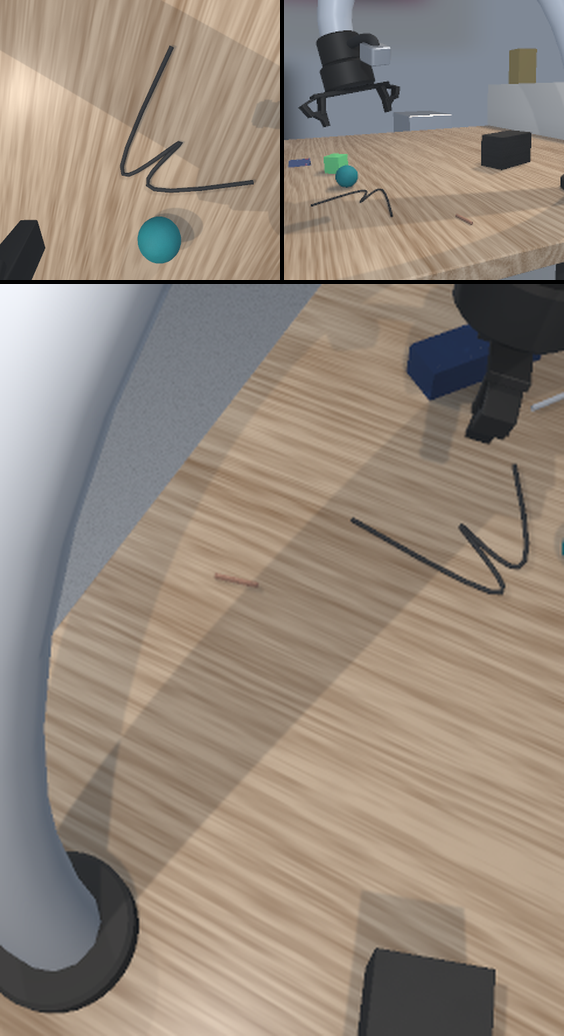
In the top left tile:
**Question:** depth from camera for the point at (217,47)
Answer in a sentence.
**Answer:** It's about 7.8 inches away.

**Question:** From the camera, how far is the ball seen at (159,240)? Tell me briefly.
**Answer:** 8.7 inches from the camera.

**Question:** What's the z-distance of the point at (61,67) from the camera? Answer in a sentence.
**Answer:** I'd estimate 8.9 inches.

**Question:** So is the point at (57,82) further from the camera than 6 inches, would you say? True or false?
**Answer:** True

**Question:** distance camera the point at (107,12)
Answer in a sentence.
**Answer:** The camera is 8.0 inches from the point at (107,12).

